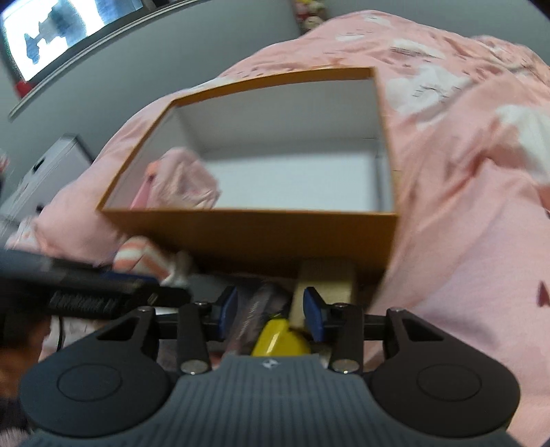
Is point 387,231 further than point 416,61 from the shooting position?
No

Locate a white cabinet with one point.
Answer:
[45,169]

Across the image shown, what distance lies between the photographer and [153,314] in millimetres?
84

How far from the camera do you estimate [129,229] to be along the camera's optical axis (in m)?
0.235

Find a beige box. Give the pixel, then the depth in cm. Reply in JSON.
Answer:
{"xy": [327, 281], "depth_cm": 18.5}

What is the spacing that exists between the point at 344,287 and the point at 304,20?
91.93 inches

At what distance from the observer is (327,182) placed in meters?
0.303

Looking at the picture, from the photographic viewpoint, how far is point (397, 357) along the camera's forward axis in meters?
0.056

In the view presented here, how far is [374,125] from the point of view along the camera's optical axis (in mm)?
298

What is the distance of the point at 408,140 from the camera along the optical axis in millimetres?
273

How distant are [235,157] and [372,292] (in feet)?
0.920

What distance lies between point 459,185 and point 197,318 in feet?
0.679

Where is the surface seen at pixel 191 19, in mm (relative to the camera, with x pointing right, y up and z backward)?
(-508, 1339, -1140)

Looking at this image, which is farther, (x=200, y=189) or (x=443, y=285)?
(x=200, y=189)

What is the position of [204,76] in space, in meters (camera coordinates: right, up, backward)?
(-0.441, 1.015, -1.411)

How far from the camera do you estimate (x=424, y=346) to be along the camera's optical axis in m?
0.058

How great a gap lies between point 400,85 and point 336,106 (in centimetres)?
14.2

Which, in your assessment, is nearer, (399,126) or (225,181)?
(399,126)

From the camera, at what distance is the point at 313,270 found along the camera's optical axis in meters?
0.193
